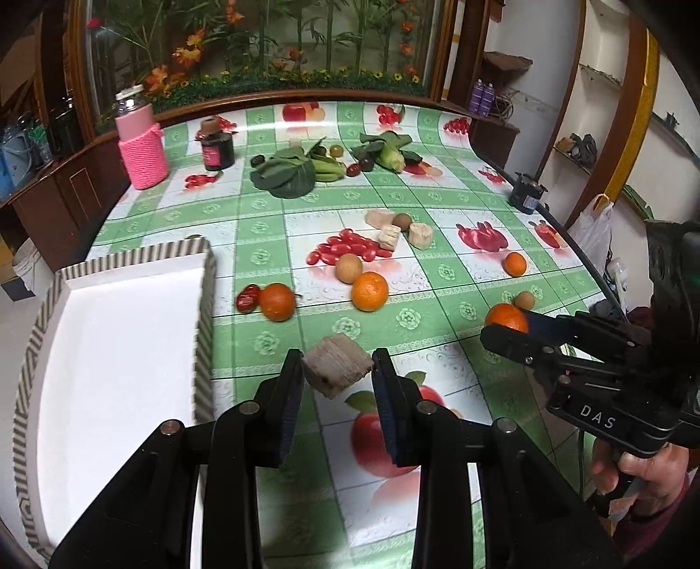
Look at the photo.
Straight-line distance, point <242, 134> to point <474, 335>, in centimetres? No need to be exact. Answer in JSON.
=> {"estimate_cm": 55}
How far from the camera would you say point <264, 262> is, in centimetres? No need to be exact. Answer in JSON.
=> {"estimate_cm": 27}
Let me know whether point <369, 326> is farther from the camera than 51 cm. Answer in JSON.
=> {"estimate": false}
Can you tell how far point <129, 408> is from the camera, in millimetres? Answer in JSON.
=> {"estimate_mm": 153}
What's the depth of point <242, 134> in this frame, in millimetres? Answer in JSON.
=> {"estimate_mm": 477}
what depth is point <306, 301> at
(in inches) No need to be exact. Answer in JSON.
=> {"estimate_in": 10}
